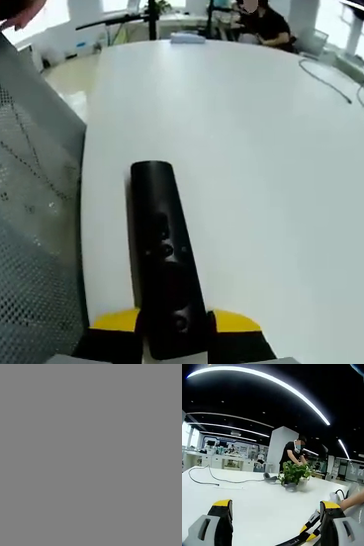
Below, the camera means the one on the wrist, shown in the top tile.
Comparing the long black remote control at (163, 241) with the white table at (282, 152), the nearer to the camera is the long black remote control.
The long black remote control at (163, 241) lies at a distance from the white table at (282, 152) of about 17.9 cm.
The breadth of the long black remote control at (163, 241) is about 3.4 cm.
